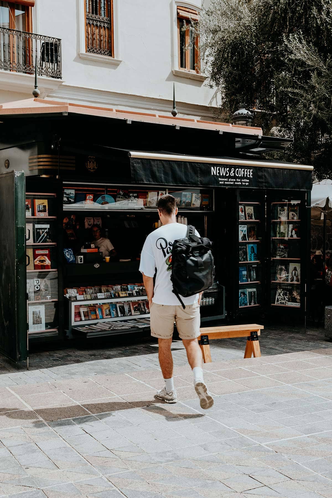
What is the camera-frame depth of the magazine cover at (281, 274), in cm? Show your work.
Edge pixels: (281, 264), (281, 281)
Actual span across the line of sight ≈ 32.2 cm
Apparent span = 281 − 264 = 17 px
Focal length ≈ 540 px
Depth = focal length × actual span / apparent span = 540 × 32.2 / 17 = 1022.8 cm
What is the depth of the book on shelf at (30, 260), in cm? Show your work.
Edge pixels: (29, 248), (30, 270)
Actual span across the line of sight ≈ 32.3 cm
Apparent span = √((30 − 29)² + (270 − 248)²) = 22 px
Depth = focal length × actual span / apparent span = 540 × 32.3 / 22 = 792.8 cm
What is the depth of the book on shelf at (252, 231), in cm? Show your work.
Edge pixels: (251, 224), (252, 241)
Actual span across the line of sight ≈ 30.8 cm
Apparent span = √((252 − 251)² + (241 − 224)²) = 17 px
Depth = focal length × actual span / apparent span = 540 × 30.8 / 17 = 978.4 cm
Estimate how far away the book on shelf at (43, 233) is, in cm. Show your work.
Edge pixels: (42, 223), (42, 243)
Actual span across the line of sight ≈ 28.6 cm
Apparent span = 243 − 223 = 20 px
Depth = focal length × actual span / apparent span = 540 × 28.6 / 20 = 772.2 cm
